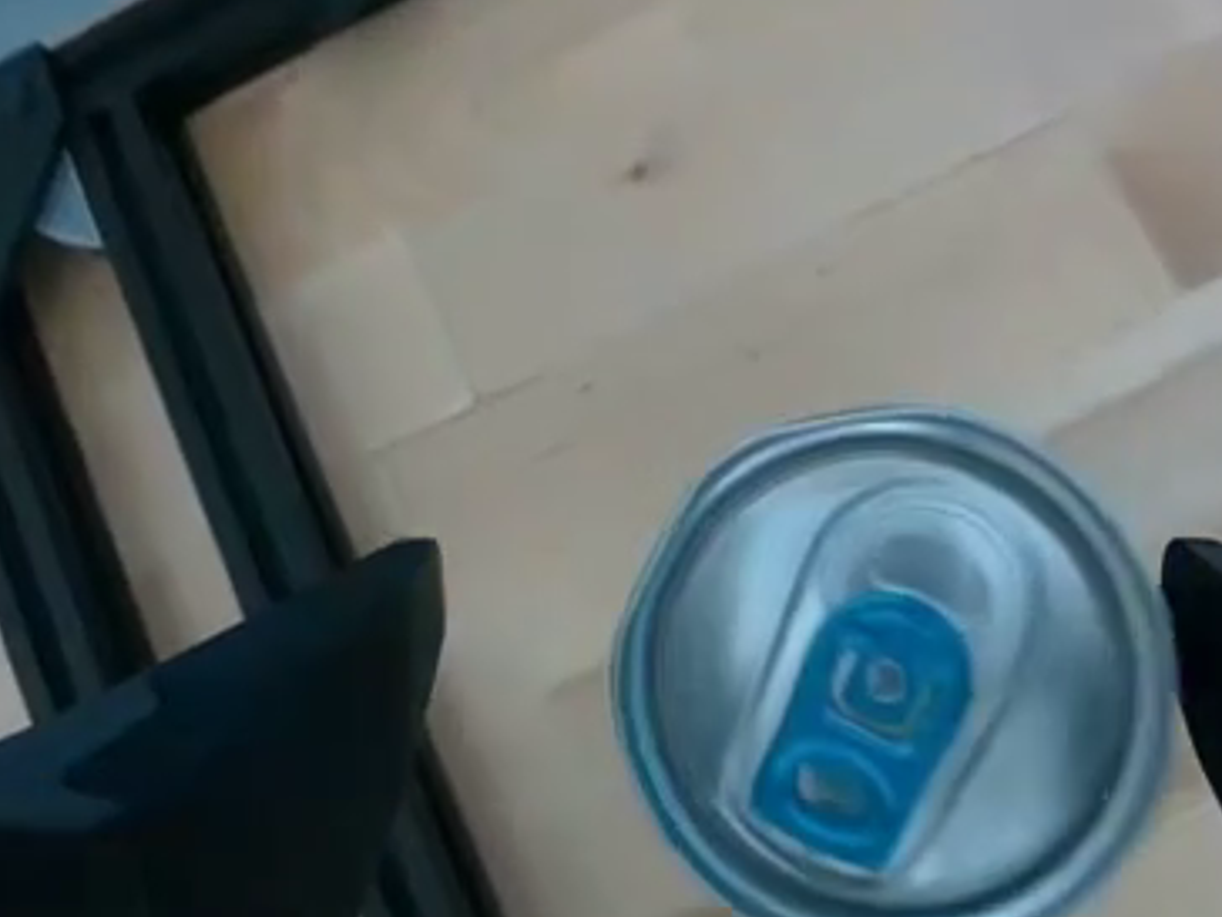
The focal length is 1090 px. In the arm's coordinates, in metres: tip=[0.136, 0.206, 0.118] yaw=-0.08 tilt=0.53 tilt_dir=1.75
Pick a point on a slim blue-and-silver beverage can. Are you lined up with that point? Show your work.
Slim blue-and-silver beverage can: at (898, 683)
Going straight down, the gripper lands at: (788, 584)
Offset right in the picture ≈ 0.010 m
Offset up in the picture ≈ -0.009 m
Picture right, in the arm's axes = (cos(yaw), sin(yaw)) = (cos(-0.08), sin(-0.08)) = (0.997, -0.080)
Picture up, in the arm's axes = (-sin(yaw), cos(yaw)) = (0.080, 0.997)
Move = offset right * picture right + offset up * picture up = 0.010 * (0.997, -0.080) + (-0.009) * (0.080, 0.997) = (0.009, -0.010) m
Target = tip + move = (0.136, 0.206) + (0.009, -0.010) = (0.145, 0.196) m
Distance to move = sqrt(0.009^2 + (-0.010)^2) = 0.013 m
Lined up (within 0.02 m)? 0.013 < 0.02, so yes
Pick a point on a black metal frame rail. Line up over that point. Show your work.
Black metal frame rail: at (246, 498)
Going straight down, the gripper lands at: (788, 584)
Offset right in the picture ≈ -0.127 m
Offset up in the picture ≈ 0.017 m
Picture right, in the arm's axes = (cos(yaw), sin(yaw)) = (cos(-0.08), sin(-0.08)) = (0.997, -0.080)
Picture up, in the arm's axes = (-sin(yaw), cos(yaw)) = (0.080, 0.997)
Move = offset right * picture right + offset up * picture up = -0.127 * (0.997, -0.080) + 0.017 * (0.080, 0.997) = (-0.125, 0.027) m
Target = tip + move = (0.136, 0.206) + (-0.125, 0.027) = (0.011, 0.233) m
Distance to move = sqrt((-0.125)^2 + 0.027^2) = 0.128 m
Already lined up (within 0.02 m)? 0.128 >= 0.02, so no
